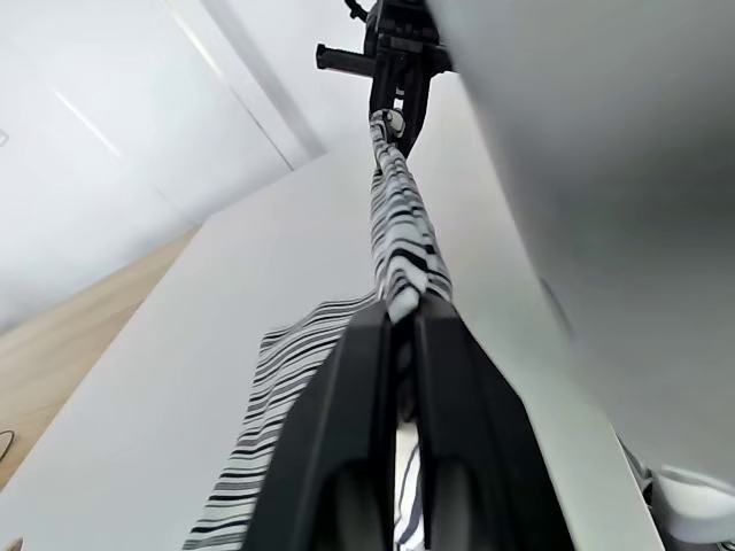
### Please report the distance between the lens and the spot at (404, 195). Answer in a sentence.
The spot at (404, 195) has a depth from the camera of 11.9 cm.

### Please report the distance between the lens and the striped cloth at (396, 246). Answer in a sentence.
The striped cloth at (396, 246) has a depth from the camera of 9.3 cm.

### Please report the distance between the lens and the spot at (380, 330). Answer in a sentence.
The spot at (380, 330) has a depth from the camera of 7.2 cm.

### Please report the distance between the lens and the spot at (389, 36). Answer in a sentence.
The spot at (389, 36) has a depth from the camera of 20.8 cm.

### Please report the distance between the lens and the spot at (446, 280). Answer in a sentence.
The spot at (446, 280) has a depth from the camera of 8.7 cm.

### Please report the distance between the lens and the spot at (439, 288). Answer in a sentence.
The spot at (439, 288) has a depth from the camera of 8.3 cm.

